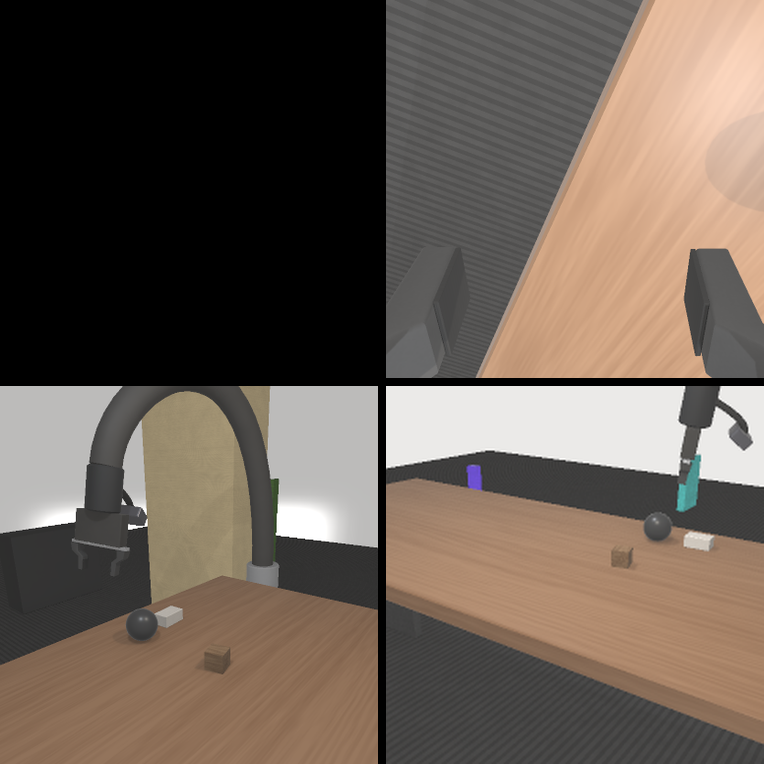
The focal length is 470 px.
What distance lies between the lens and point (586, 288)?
0.964 ft

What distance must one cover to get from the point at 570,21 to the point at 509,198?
53.1 centimetres

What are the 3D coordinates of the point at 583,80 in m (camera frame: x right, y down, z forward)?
(0.019, -0.244, 1.056)

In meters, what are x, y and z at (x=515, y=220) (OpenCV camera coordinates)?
(-0.171, 0.092, 1.368)

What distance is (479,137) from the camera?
1.20 m

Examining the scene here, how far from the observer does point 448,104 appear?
1156mm

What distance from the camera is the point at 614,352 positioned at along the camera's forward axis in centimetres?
33.4

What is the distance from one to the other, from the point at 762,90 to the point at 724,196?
0.194 feet

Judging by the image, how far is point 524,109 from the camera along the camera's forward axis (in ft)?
3.70

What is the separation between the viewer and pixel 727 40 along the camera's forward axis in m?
0.18

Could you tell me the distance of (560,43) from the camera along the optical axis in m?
1.01

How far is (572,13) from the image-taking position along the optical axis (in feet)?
3.17

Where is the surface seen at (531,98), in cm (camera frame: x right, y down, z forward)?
(-10.0, -21.1, 110.7)

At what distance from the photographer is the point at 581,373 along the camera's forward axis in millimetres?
357
